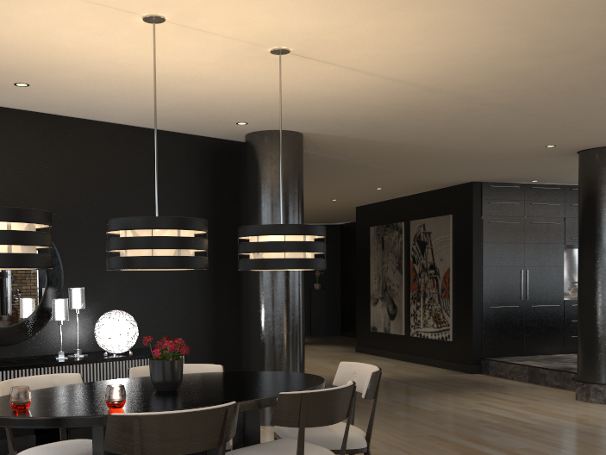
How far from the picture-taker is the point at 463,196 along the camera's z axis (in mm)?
11259

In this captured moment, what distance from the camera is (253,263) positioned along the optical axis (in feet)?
14.5

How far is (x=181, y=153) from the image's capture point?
7.12 meters

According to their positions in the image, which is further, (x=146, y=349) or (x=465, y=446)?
(x=146, y=349)

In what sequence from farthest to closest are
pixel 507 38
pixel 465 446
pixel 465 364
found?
pixel 465 364
pixel 465 446
pixel 507 38

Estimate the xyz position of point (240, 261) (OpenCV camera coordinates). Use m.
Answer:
(-0.37, 0.20, 4.52)

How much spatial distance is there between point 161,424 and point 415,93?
362 cm

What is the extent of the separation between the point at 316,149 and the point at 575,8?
4242mm

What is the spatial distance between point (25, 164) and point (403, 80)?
3001mm

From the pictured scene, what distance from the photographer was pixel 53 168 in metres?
6.21

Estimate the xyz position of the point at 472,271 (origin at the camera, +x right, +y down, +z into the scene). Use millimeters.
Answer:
(2400, 641, 10964)

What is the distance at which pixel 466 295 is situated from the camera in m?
11.1

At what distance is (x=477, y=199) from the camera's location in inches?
435

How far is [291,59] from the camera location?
4906mm

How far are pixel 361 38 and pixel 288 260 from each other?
134cm

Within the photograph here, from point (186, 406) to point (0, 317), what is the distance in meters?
2.95

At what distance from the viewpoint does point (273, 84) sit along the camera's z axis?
550cm

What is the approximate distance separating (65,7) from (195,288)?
3.64 meters

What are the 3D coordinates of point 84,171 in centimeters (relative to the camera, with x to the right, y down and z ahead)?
(-184, -47, 640)

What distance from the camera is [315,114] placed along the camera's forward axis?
6495mm

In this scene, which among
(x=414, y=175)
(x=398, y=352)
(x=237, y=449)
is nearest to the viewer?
(x=237, y=449)

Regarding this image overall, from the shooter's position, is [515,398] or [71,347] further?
[515,398]
